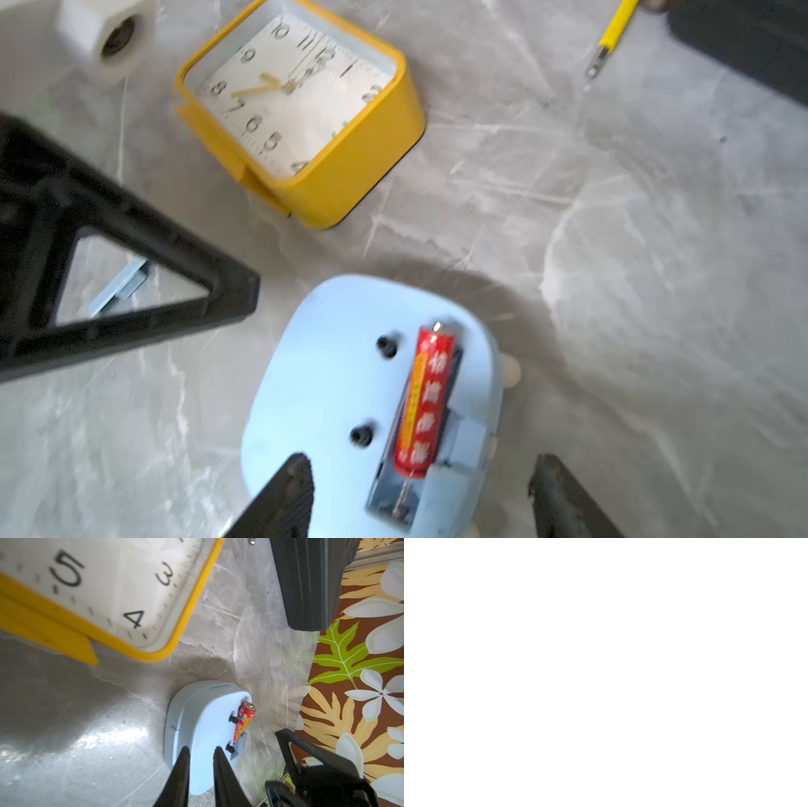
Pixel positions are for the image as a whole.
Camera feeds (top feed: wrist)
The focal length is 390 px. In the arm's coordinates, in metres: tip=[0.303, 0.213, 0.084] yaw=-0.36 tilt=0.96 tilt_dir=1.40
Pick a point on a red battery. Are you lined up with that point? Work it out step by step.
Red battery: at (424, 401)
Spot straight below the gripper: (449, 474)
Offset right in the picture ≈ -0.006 m
Offset up in the picture ≈ 0.020 m
Picture right, in the arm's axes = (cos(yaw), sin(yaw)) = (cos(-0.36), sin(-0.36)) = (0.936, -0.352)
Picture up, in the arm's axes = (-sin(yaw), cos(yaw)) = (0.352, 0.936)
Move = offset right × picture right + offset up × picture up = -0.006 × (0.936, -0.352) + 0.020 × (0.352, 0.936) = (0.001, 0.021) m
New position = tip + move = (0.303, 0.213) + (0.001, 0.021) = (0.304, 0.234) m
Length of the move = √(0.001² + 0.021²) = 0.021 m
Lined up (within 0.02 m)? 0.021 ≥ 0.02, so no
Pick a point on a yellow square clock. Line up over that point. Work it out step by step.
Yellow square clock: at (305, 108)
Spot straight below the gripper: (449, 474)
Offset right in the picture ≈ -0.082 m
Offset up in the picture ≈ 0.175 m
Picture right, in the arm's axes = (cos(yaw), sin(yaw)) = (cos(-0.36), sin(-0.36)) = (0.936, -0.352)
Picture up, in the arm's axes = (-sin(yaw), cos(yaw)) = (0.352, 0.936)
Move = offset right × picture right + offset up × picture up = -0.082 × (0.936, -0.352) + 0.175 × (0.352, 0.936) = (-0.015, 0.193) m
New position = tip + move = (0.303, 0.213) + (-0.015, 0.193) = (0.288, 0.406) m
Length of the move = √((-0.015)² + 0.193²) = 0.194 m
Lined up already (within 0.02 m)? 0.194 ≥ 0.02, so no
